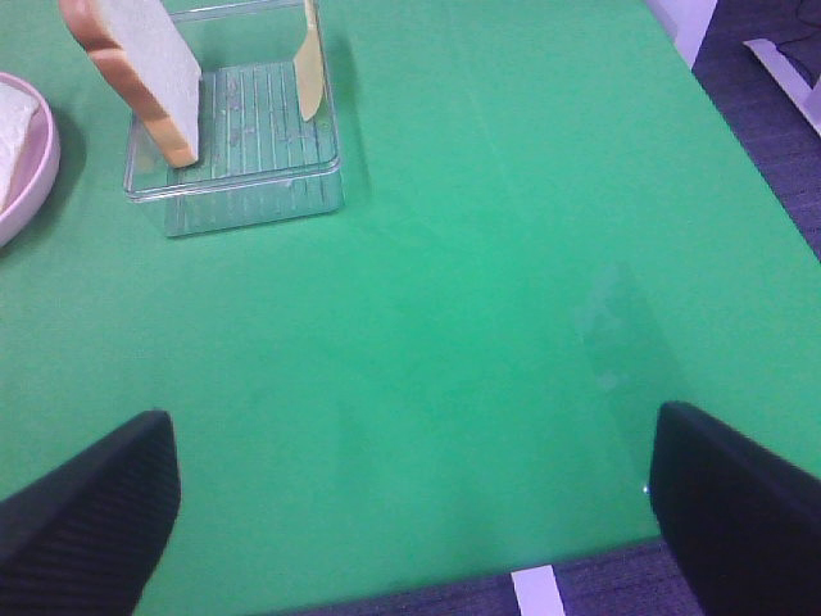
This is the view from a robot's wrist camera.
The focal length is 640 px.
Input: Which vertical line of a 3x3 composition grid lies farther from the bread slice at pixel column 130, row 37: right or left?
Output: Right
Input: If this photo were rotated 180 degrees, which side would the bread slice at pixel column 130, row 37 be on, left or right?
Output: Right
